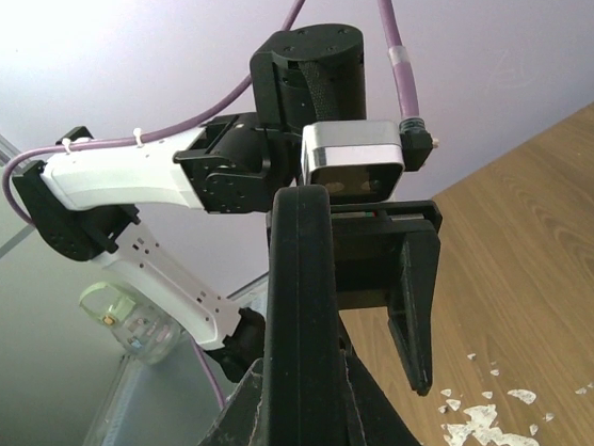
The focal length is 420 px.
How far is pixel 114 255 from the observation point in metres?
0.482

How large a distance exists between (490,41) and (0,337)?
1.273 metres

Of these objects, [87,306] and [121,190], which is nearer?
[121,190]

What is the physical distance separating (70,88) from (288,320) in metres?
0.780

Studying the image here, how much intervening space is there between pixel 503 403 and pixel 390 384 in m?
0.142

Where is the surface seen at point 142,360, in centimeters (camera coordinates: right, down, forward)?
(-35.5, 31.5, 95.0)

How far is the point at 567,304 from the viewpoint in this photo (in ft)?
1.493

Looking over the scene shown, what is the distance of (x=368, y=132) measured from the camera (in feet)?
0.594

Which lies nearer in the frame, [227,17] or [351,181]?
[351,181]

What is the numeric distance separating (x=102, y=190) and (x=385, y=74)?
50.7cm

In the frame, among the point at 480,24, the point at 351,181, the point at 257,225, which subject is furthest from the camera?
the point at 257,225

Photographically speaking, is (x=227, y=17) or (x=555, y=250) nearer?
(x=555, y=250)

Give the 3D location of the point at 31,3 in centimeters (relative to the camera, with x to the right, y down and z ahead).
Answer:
(-40.0, -32.9, 64.2)

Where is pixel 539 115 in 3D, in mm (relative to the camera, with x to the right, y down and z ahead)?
(441, -195, 752)

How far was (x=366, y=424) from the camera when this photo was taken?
63 mm

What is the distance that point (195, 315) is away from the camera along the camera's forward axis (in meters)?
0.534

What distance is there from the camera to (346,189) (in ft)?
0.664

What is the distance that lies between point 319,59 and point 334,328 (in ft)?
0.681

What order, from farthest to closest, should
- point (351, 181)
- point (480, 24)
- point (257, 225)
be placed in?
point (257, 225), point (480, 24), point (351, 181)

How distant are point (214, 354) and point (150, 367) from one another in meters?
0.482

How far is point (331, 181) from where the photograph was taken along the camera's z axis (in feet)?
0.632

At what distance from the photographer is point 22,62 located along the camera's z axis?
683 millimetres

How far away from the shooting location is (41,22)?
65.5 cm
